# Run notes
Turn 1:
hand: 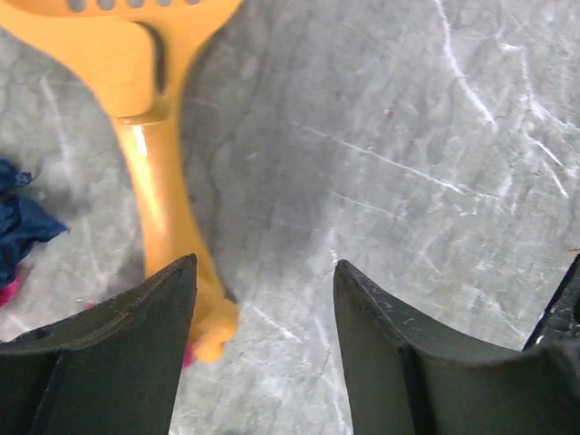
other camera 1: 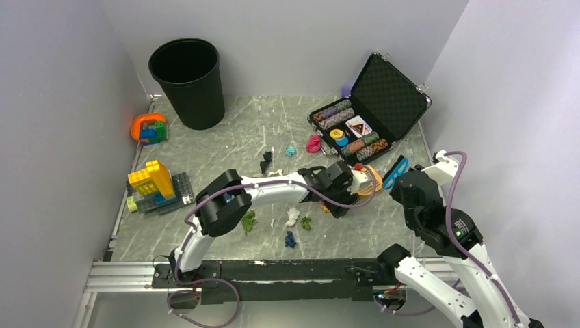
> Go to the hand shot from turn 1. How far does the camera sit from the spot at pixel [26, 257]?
162 mm
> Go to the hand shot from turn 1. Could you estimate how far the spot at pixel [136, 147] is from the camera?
135 mm
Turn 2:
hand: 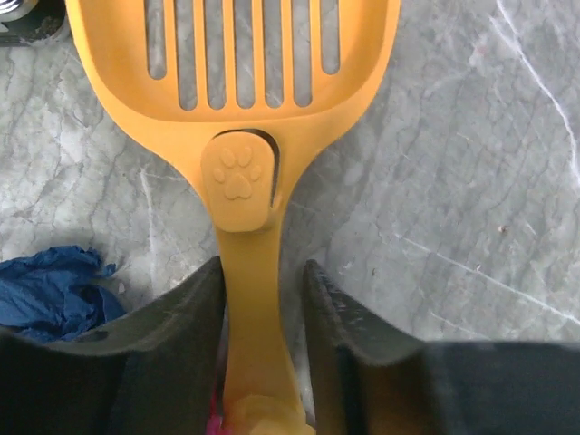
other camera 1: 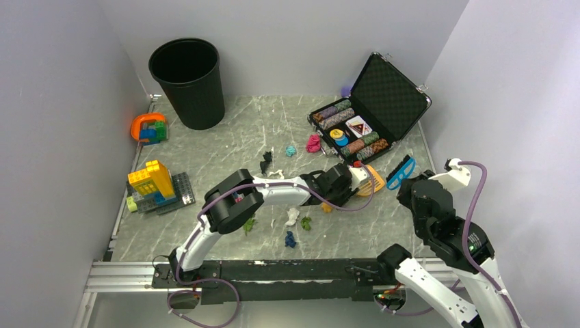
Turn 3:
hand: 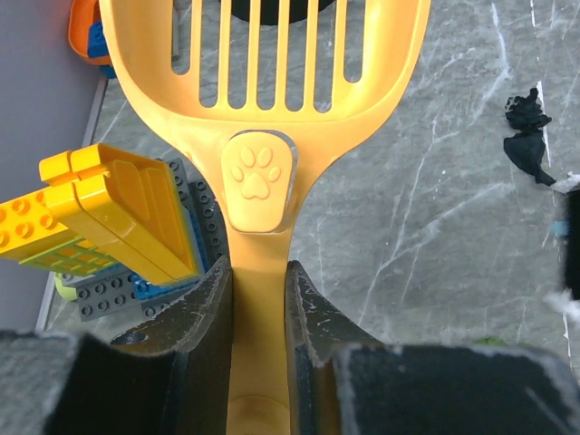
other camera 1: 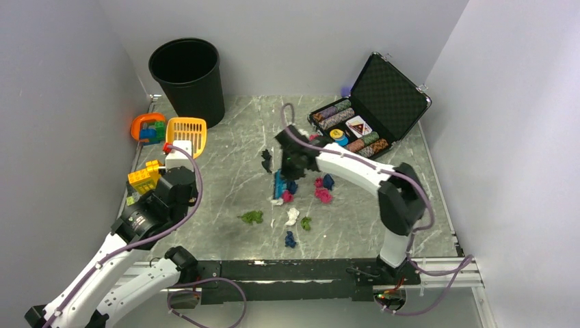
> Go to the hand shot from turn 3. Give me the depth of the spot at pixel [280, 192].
112 mm
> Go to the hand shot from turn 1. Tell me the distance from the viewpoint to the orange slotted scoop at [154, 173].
140 mm
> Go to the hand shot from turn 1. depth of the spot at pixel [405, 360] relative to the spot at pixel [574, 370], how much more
27 mm
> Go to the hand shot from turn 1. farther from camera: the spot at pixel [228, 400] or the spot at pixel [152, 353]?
The spot at pixel [228, 400]
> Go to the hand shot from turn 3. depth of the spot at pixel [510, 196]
387 mm
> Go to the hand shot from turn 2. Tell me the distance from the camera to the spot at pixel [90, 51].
119 mm
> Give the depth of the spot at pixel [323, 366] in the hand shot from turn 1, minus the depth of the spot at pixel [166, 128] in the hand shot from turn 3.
74 mm
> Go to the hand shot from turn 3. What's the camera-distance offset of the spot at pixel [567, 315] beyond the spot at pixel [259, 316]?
260 mm
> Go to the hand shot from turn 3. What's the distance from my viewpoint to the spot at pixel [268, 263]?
127 mm
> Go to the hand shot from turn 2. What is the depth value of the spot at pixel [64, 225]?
149 mm
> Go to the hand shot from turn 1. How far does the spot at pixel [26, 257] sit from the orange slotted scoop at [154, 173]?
74 mm
